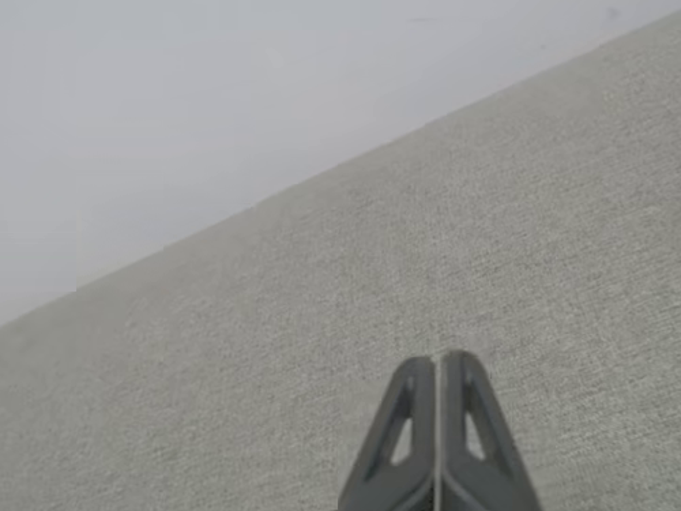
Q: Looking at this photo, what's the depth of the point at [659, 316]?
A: Approx. 0.199 meters.
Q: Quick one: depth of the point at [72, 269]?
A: Approx. 0.658 meters.
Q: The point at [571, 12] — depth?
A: Approx. 0.557 meters.
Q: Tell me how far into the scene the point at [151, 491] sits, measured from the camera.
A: Approx. 0.266 meters.
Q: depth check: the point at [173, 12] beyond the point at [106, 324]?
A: Yes.
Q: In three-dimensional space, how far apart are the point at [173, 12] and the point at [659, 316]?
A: Approx. 0.468 meters.
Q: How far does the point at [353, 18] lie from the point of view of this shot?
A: Approx. 0.556 meters.
